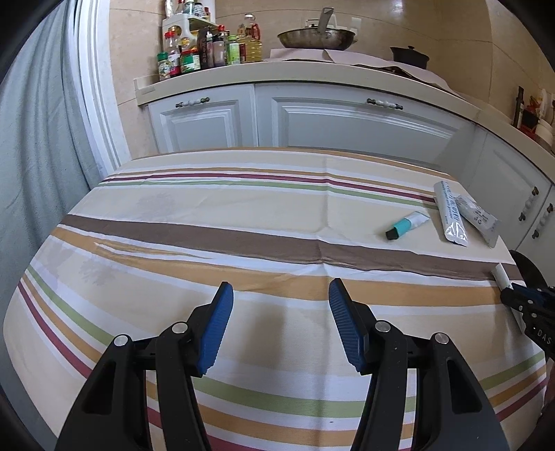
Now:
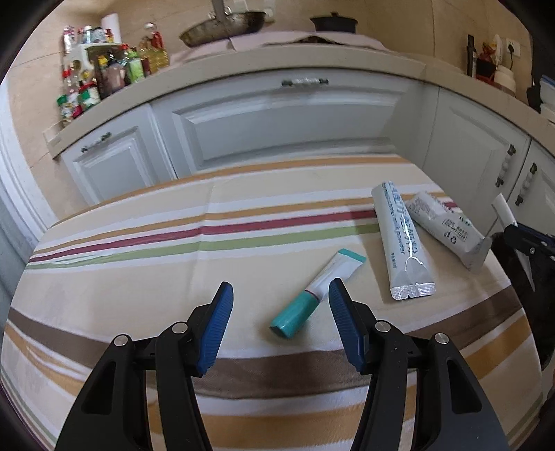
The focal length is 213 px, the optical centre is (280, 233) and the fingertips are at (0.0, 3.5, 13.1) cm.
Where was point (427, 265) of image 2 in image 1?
[464, 230]
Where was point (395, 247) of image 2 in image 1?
[447, 214]
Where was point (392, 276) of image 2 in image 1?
[445, 228]
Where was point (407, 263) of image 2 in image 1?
[454, 224]
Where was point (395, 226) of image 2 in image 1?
[447, 204]
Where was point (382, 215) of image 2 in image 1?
[440, 199]
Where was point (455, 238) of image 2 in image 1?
[481, 220]
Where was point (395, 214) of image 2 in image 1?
[448, 198]
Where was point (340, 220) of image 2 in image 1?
[413, 198]
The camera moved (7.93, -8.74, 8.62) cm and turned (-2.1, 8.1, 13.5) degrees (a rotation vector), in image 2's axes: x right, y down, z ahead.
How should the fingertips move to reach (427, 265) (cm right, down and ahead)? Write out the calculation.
Same point in image 1: (464, 230)
Lens distortion: too large to triangulate
Estimated depth ≈ 13.8 cm
Right of the camera ≈ 11.7 cm
Down from the camera ≈ 2.6 cm
Offset = (right, down, depth) − fingertips = (11.7, 2.6, 13.8) − (0.0, 3.5, 13.1) = (11.7, -0.9, 0.7) cm
Would closing now pinch that exact spot? no
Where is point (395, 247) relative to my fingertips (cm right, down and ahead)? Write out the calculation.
Same point in image 1: (447, 214)
Lens distortion: too large to triangulate
Estimated depth ≈ 14.6 cm
Right of the camera ≈ 8.8 cm
Down from the camera ≈ 1.1 cm
Offset = (right, down, depth) − fingertips = (8.8, 1.1, 14.6) − (0.0, 3.5, 13.1) = (8.8, -2.4, 1.5) cm
Would closing now pinch that exact spot? no
